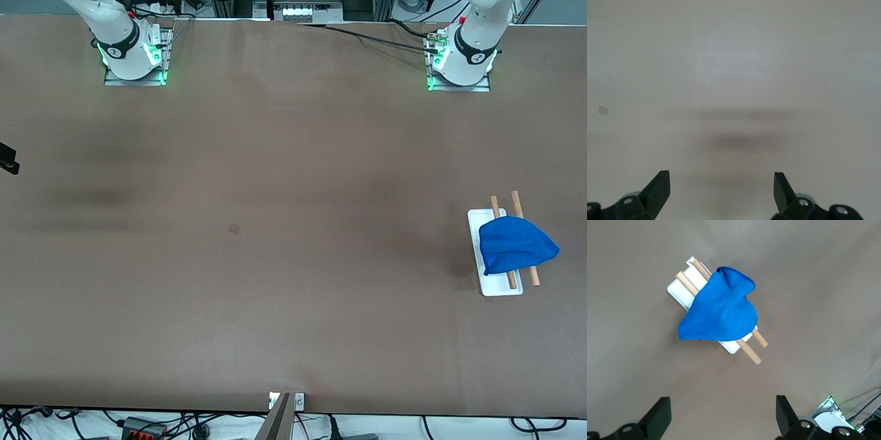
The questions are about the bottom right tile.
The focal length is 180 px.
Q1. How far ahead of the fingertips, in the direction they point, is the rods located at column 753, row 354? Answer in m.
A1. 0.211 m

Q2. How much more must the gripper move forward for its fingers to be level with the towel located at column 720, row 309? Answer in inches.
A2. 5.9 in

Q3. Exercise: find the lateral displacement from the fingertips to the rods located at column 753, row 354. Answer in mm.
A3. right 48 mm

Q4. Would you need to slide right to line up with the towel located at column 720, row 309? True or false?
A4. false

